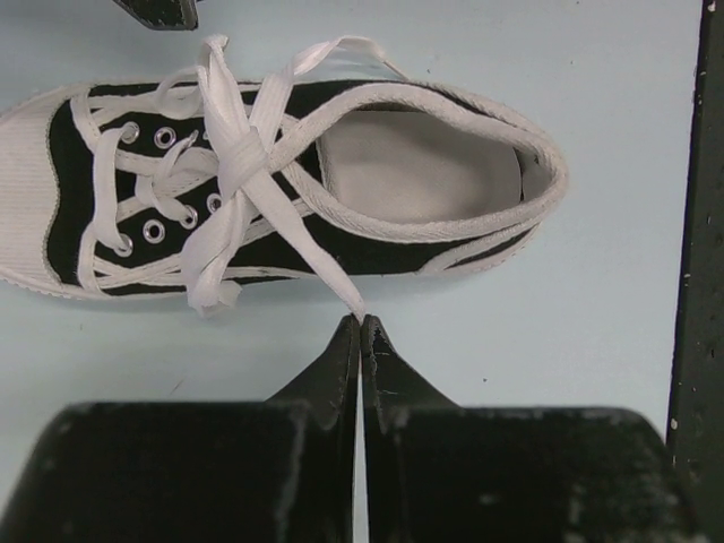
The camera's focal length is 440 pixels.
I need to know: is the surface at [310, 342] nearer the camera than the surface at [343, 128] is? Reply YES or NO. NO
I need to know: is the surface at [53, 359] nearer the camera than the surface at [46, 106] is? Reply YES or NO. NO
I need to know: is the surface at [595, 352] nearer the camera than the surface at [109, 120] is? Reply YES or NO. NO
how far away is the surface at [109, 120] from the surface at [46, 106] 3.0 cm
